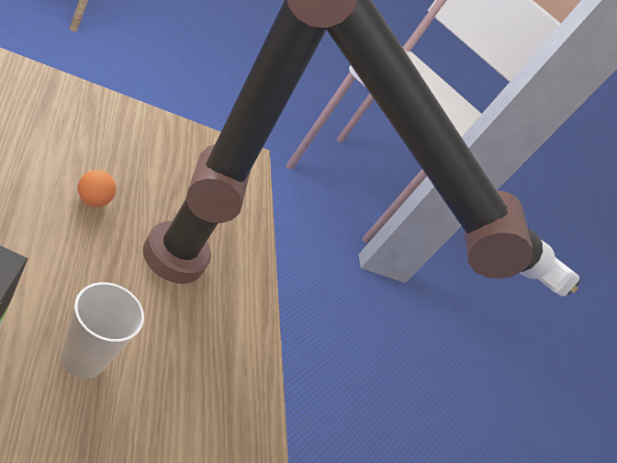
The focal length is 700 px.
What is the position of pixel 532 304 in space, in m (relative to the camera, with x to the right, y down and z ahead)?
(0.864, 0.281, 2.740)

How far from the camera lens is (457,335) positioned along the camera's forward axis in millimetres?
2366

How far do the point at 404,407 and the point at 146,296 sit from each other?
3.961 ft

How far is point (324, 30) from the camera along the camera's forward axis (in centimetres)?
80.1

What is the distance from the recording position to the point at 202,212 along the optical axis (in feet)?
3.13

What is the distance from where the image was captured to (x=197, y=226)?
0.99 meters

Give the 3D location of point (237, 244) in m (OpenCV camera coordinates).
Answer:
(-0.120, 0.022, 1.171)

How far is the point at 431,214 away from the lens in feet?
7.13

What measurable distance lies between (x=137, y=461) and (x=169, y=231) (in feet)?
1.11

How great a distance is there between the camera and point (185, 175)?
121.9 centimetres

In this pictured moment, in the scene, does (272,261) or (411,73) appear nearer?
(411,73)

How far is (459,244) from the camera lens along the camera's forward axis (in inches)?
108.44

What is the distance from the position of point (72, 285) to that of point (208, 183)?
9.34 inches

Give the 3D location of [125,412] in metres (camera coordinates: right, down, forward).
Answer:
(-0.229, 0.225, 0.865)

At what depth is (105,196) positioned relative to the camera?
103.2 centimetres

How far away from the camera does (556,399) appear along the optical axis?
2417 millimetres

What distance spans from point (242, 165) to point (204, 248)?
206 mm

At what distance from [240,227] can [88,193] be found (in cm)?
27.9

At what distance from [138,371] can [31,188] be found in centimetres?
32.8
